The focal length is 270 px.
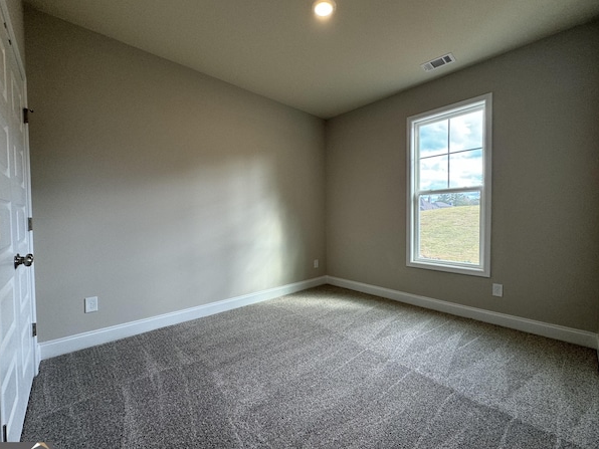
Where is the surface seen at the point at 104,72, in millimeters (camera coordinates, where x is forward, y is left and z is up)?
(2452, 1751, 1361)

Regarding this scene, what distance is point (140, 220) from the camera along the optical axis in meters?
2.66

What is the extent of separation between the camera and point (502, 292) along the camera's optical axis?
2.70 meters

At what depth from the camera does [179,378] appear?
191 cm

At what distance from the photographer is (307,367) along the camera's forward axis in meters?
2.04

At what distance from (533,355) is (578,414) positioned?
692 mm

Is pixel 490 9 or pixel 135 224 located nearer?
pixel 490 9

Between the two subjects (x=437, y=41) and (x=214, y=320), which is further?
(x=214, y=320)

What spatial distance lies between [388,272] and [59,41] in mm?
4098

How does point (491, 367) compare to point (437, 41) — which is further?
point (437, 41)

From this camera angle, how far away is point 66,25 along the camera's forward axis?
2285 mm

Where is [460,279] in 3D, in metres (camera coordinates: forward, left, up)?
(2.98, -1.79, -0.61)

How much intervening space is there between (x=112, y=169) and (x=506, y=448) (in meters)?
3.37

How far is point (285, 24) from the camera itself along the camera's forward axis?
226 cm

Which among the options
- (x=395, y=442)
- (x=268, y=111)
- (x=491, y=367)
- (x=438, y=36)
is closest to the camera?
(x=395, y=442)

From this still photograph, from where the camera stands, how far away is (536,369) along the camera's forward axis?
1945 mm

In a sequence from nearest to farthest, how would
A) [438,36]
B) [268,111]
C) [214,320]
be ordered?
[438,36]
[214,320]
[268,111]

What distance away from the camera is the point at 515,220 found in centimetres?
259

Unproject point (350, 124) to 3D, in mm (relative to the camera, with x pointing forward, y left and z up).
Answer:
(4065, -766, 1510)

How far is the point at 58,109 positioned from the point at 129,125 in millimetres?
493

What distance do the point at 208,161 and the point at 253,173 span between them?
0.62 metres

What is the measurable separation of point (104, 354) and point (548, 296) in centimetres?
390

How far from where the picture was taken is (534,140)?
2462 mm
